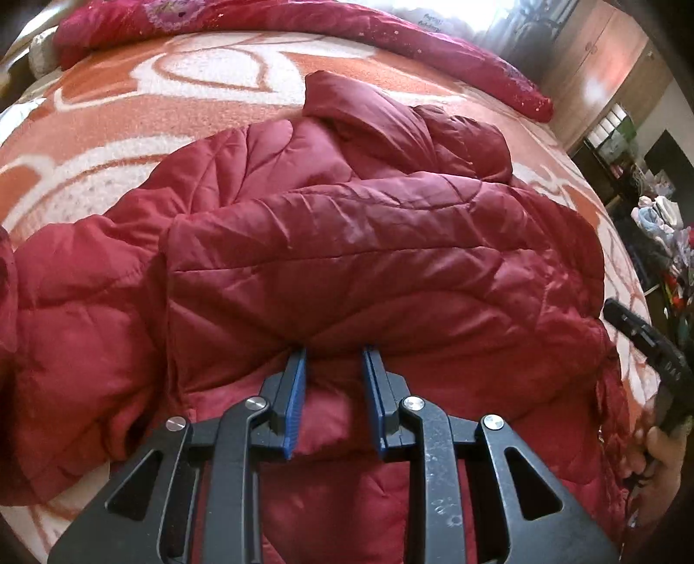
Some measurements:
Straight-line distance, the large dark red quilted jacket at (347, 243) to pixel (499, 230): 10 cm.
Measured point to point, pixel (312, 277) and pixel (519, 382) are 12 cm apart.
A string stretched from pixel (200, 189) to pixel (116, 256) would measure 7 cm.
